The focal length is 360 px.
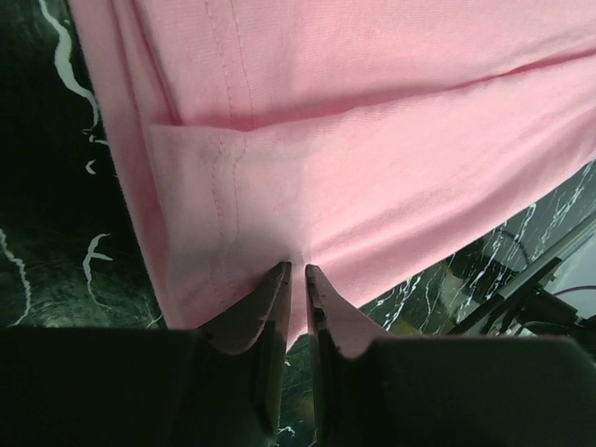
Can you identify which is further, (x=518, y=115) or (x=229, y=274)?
(x=518, y=115)

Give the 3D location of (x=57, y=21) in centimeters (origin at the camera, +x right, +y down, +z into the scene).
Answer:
(-4.6, -3.9, 6.9)

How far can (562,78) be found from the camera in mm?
204

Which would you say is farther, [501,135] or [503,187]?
[503,187]

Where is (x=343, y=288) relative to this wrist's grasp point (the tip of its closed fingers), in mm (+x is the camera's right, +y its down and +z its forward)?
(23, 10, 25)

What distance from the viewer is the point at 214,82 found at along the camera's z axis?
9.2 centimetres

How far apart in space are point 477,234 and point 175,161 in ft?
0.636

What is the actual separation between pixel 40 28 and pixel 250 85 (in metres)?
0.047

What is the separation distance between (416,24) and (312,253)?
0.305 ft

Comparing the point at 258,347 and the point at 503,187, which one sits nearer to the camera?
the point at 258,347

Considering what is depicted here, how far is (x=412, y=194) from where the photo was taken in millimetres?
175

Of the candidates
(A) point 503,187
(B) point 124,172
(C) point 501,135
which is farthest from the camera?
(A) point 503,187

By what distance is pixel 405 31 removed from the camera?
0.122 m

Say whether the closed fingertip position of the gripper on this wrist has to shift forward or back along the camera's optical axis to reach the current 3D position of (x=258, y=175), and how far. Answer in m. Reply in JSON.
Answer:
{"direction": "back", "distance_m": 0.036}

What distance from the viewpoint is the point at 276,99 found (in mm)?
106

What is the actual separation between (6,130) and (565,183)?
44.9cm

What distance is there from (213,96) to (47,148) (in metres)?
0.040

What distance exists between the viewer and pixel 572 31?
7.30 inches

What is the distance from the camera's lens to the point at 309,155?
0.396 ft

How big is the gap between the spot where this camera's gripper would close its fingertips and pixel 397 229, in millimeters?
64

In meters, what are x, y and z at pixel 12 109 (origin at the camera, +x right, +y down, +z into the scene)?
(-0.057, -0.023, 0.071)

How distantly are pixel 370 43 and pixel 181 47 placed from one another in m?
0.063

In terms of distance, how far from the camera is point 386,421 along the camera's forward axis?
0.122ft

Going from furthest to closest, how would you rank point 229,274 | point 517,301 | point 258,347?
point 517,301, point 229,274, point 258,347

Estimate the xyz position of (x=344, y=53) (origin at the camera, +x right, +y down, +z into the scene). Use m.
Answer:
(0.014, -0.054, 0.112)

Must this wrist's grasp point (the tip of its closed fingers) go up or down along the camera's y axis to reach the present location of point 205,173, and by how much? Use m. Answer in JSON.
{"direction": "up", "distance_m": 0.034}

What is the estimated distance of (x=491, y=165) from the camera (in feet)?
0.687
